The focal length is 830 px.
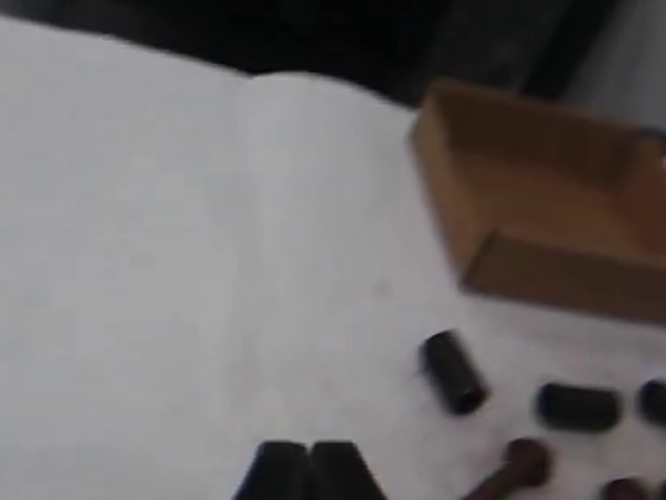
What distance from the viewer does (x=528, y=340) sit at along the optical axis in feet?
1.244

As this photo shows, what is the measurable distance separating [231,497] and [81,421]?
0.184ft

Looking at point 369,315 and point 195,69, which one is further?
point 195,69

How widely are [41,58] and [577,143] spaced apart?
1.091 feet

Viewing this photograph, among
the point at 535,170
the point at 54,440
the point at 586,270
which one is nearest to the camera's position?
the point at 54,440

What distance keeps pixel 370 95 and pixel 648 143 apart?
0.615ft

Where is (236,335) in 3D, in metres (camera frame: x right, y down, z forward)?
(-0.038, 0.034, 0.325)

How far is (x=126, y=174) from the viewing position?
0.385 m

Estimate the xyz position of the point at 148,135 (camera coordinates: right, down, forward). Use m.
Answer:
(-0.092, -0.057, 0.415)

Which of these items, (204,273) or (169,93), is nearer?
(204,273)

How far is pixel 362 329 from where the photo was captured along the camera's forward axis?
35.1 cm

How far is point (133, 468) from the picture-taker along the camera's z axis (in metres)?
0.265

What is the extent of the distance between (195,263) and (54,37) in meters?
0.193

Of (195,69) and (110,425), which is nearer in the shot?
(110,425)

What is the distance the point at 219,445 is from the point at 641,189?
349mm

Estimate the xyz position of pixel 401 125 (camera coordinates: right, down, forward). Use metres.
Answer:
(0.041, -0.075, 0.504)

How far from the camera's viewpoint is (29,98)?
40.9 centimetres

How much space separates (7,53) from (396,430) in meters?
0.288

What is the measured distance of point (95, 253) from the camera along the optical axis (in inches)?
13.26

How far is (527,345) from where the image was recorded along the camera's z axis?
1.237 ft

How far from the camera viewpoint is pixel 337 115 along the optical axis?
1.604 ft

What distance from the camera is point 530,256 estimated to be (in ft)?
1.315

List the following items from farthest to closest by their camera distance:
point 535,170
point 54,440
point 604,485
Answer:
point 535,170 → point 604,485 → point 54,440
